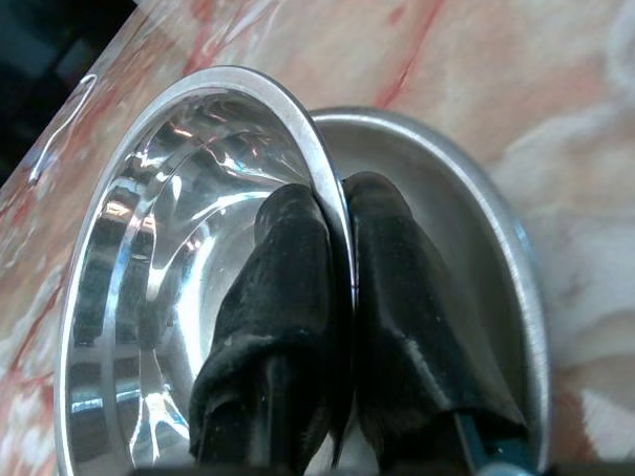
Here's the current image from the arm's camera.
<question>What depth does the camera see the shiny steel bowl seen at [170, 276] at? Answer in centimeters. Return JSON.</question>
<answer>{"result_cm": 17}</answer>
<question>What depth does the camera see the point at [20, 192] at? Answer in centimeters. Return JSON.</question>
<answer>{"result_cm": 62}</answer>
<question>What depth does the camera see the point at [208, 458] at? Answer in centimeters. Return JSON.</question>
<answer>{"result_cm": 6}</answer>
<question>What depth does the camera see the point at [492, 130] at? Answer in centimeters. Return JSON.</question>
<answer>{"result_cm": 16}</answer>
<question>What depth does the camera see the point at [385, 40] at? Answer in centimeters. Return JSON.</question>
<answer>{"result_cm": 23}</answer>
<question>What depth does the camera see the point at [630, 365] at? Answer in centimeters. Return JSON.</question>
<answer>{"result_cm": 10}</answer>
